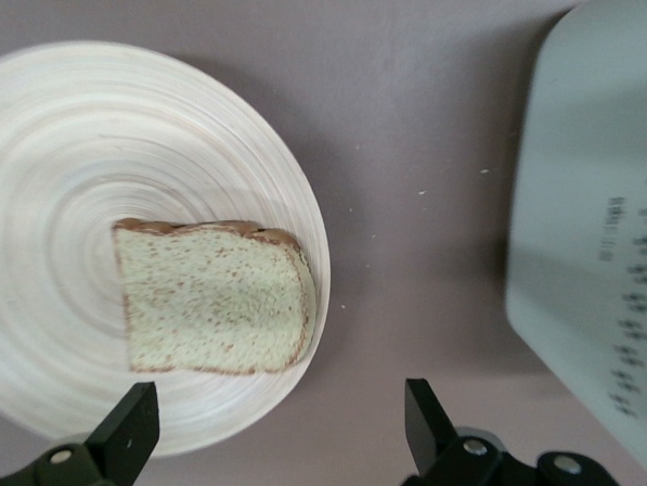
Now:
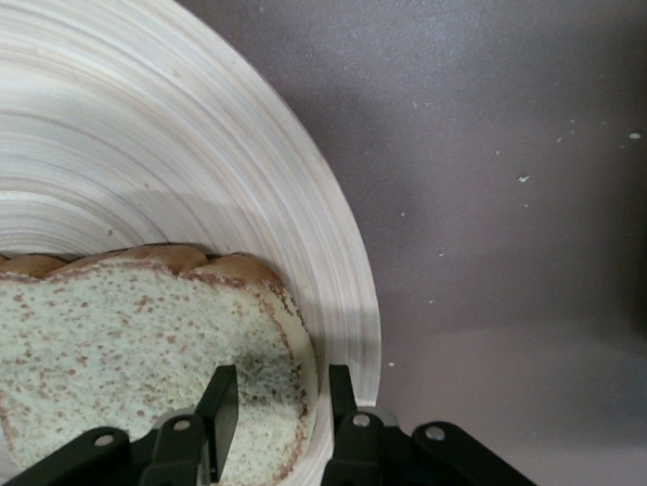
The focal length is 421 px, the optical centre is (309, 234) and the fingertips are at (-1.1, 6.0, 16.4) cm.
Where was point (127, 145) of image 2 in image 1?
[199, 160]
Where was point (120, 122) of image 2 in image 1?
[197, 147]
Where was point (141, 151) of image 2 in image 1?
[206, 164]
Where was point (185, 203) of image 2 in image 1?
[228, 194]
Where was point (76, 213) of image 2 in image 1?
[163, 196]
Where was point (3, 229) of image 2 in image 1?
[121, 203]
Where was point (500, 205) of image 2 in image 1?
[408, 207]
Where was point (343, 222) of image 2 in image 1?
[313, 211]
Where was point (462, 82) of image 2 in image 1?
[385, 136]
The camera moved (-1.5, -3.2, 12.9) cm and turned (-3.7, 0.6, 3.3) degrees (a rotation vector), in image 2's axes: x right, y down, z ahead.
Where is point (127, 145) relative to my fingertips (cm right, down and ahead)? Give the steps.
Match in image 1: (199, 160)
Lens distortion: small
Without the rotation = (199, 160) rotated by (3.7, -0.6, -3.3) degrees = (188, 138)
Parallax in x = 188 − 127 = 61 px
Pixels from centre = 188 − 309 = -121 px
Depth = (focal length × move right − pixels from centre × move ahead) / parallax = (421 × (-1.5) − (-121) × 12.9) / 61 = (-631.5 − (-1560.9)) / 61 = 929.4 / 61 = 15.2 cm
Right of the camera = (x − centre x) × depth / focal length = (127 − 309) × 15.2 / 421 = -6.6 cm
Down from the camera = (y − centre y) × depth / focal length = (145 − 234) × 15.2 / 421 = -3.2 cm
From the fingertips = (right, down, depth) − fingertips = (-6.6, -3.2, 15.2) − (-1.1, 6.0, 16.4) = (-5.5, -9.2, -1.2) cm
Is that point where the fingertips would close? no
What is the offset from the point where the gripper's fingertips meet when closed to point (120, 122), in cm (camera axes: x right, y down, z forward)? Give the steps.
Match in image 1: (197, 147)
Lens distortion: small
Without the rotation = (197, 147) rotated by (3.7, -0.6, -3.3) degrees = (185, 125)
Parallax in x = 185 − 120 = 65 px
Pixels from centre = 185 − 309 = -124 px
Depth = (focal length × move right − pixels from centre × move ahead) / parallax = (421 × (-1.5) − (-124) × 12.9) / 65 = (-631.5 − (-1599.6)) / 65 = 968.1 / 65 = 14.9 cm
Right of the camera = (x − centre x) × depth / focal length = (120 − 309) × 14.9 / 421 = -6.7 cm
Down from the camera = (y − centre y) × depth / focal length = (122 − 234) × 14.9 / 421 = -4.0 cm
From the fingertips = (right, down, depth) − fingertips = (-6.7, -4.0, 14.9) − (-1.1, 6.0, 16.4) = (-5.6, -10.0, -1.5) cm
Is that point where the fingertips would close? no
